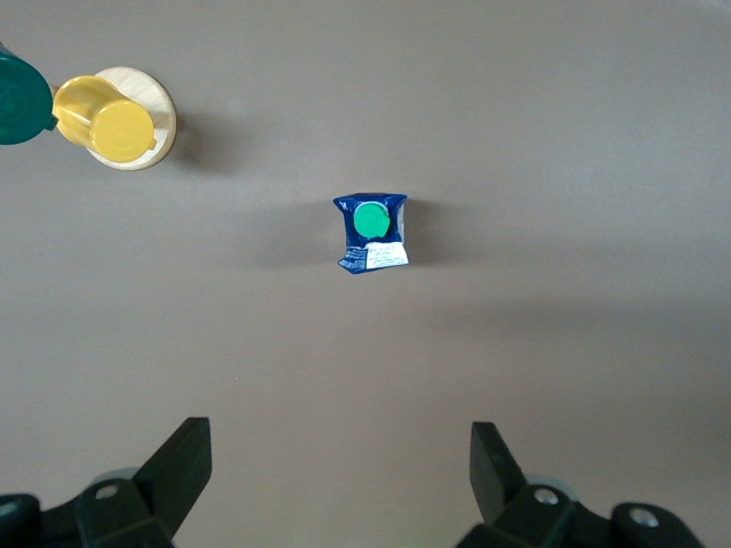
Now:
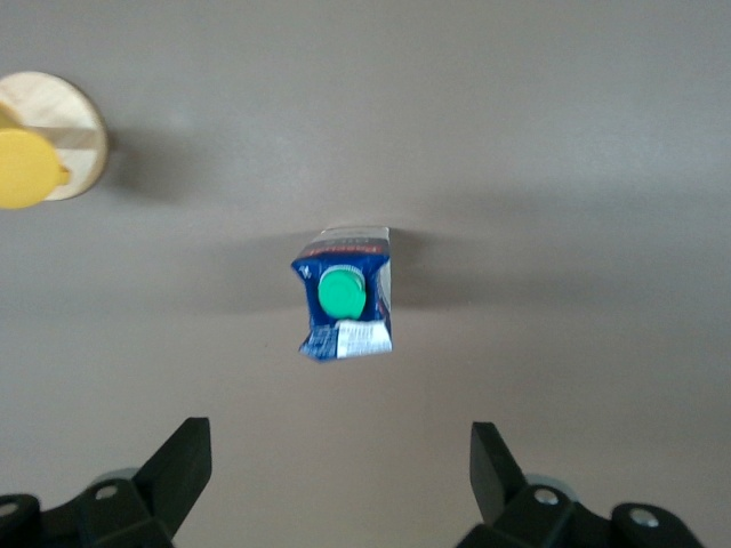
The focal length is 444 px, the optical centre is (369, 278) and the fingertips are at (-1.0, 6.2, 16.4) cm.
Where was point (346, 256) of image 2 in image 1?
[375, 196]
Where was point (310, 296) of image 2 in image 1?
[346, 224]
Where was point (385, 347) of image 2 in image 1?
[403, 262]
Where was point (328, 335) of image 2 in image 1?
[360, 253]
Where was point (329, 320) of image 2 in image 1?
[361, 241]
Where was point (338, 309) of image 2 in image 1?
[368, 231]
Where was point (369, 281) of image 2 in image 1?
[392, 212]
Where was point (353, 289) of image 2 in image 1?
[380, 215]
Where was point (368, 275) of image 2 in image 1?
[391, 208]
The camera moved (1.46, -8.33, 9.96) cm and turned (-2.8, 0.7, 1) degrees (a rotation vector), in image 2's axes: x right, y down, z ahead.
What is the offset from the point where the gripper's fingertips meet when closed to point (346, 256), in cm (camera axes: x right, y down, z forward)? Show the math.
In image 1: (375, 196)
Lens distortion: small
Corrected for the turn = (375, 196) rotated by (2.8, -0.7, -1) degrees = (368, 173)
Parallax in y = 173 - 256 = -83 px
Pixels from centre = 173 - 278 = -105 px
Depth = (focal length × move down - pixels from centre × move ahead) / parallax = (444 × (-8.33) - (-105) × 9.96) / (-83) = (-3698.52 - (-1045.8)) / (-83) = -2652.72 / (-83) = 32.0 cm
Right of the camera = (x - centre x) × depth / focal length = (346 - 369) × 32.0 / 444 = -1.7 cm
Down from the camera = (y - centre y) × depth / focal length = (256 - 278) × 32.0 / 444 = -1.6 cm
From the fingertips = (right, down, depth) - fingertips = (-1.7, -1.6, 32.0) - (-1.0, 6.2, 16.4) = (-0.7, -7.8, 15.6) cm
Is that point where the fingertips would close? no
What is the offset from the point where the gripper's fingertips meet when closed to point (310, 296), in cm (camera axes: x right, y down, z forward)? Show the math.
In image 1: (346, 224)
Lens distortion: small
Corrected for the turn = (346, 224) rotated by (2.8, -0.7, -1) degrees = (339, 202)
Parallax in y = 202 - 296 = -94 px
Pixels from centre = 202 - 278 = -76 px
Depth = (focal length × move down - pixels from centre × move ahead) / parallax = (444 × (-8.33) - (-76) × 9.96) / (-94) = (-3698.52 - (-756.96)) / (-94) = -2941.56 / (-94) = 31.3 cm
Right of the camera = (x - centre x) × depth / focal length = (310 - 369) × 31.3 / 444 = -4.2 cm
Down from the camera = (y - centre y) × depth / focal length = (296 - 278) × 31.3 / 444 = 1.3 cm
From the fingertips = (right, down, depth) - fingertips = (-4.2, 1.3, 31.3) - (-1.0, 6.2, 16.4) = (-3.2, -4.9, 14.9) cm
Is that point where the fingertips would close? no
